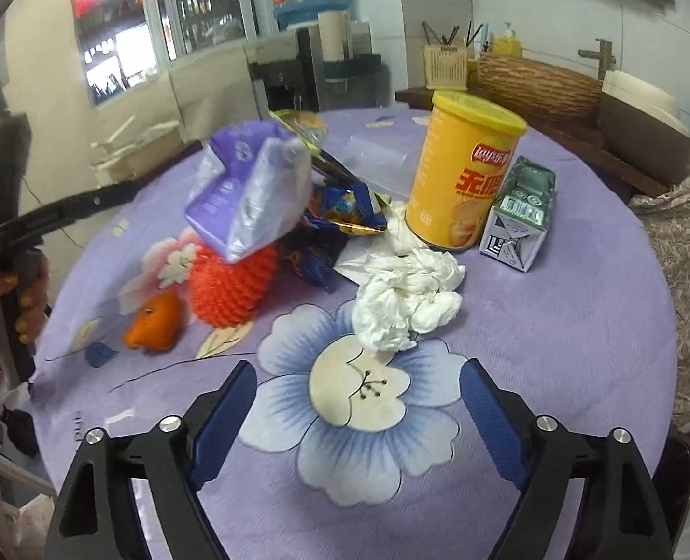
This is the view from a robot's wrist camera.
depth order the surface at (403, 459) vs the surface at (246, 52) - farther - The surface at (246, 52)
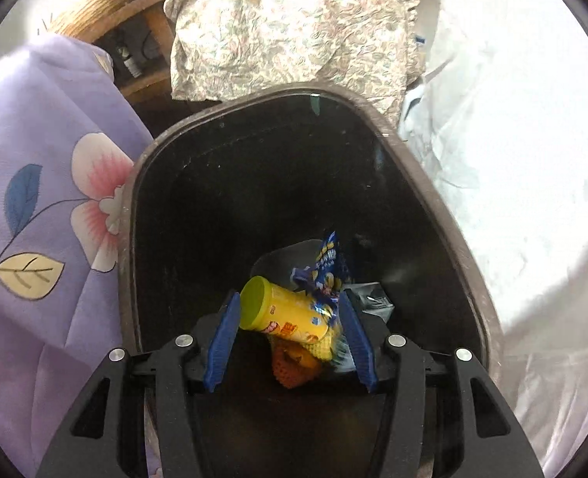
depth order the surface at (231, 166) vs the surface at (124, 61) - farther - The surface at (124, 61)
